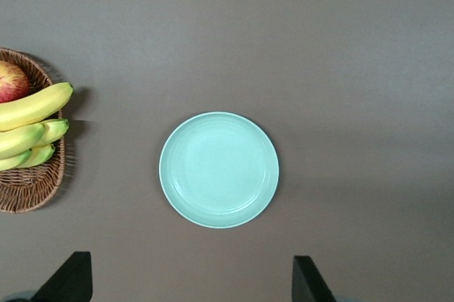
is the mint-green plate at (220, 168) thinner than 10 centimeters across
No
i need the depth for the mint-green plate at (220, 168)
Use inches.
About 23.1 inches.
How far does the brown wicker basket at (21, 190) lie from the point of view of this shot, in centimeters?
Around 60.9 centimeters.
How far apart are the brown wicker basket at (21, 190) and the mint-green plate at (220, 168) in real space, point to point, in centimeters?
The distance is about 35.8 centimeters.
